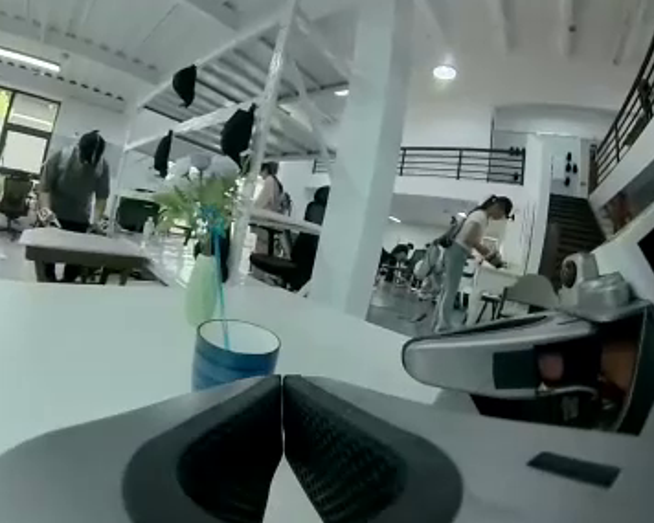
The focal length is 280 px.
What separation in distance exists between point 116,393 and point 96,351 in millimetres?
99

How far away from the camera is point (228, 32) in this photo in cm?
245.5

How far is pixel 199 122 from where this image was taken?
1.28 m

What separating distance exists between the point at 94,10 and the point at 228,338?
4.23 metres

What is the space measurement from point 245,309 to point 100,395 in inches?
18.33

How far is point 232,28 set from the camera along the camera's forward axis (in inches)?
85.03

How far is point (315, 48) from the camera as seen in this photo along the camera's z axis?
122.9cm

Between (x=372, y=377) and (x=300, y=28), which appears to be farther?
(x=300, y=28)

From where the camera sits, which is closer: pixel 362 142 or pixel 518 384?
pixel 518 384

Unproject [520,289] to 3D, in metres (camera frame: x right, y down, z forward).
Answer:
(1.891, 0.285, 2.526)

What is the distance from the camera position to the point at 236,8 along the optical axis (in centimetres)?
207.6

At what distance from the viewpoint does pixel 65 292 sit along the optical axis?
0.41m

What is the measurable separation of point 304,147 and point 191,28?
2.65 m

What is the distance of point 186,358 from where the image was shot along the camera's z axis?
0.37 m

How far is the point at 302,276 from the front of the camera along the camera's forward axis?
7.074 ft

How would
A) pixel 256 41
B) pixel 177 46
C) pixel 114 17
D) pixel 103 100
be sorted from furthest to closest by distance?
pixel 103 100
pixel 177 46
pixel 114 17
pixel 256 41

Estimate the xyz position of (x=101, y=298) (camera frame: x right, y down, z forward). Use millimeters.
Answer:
(-455, 84, 459)
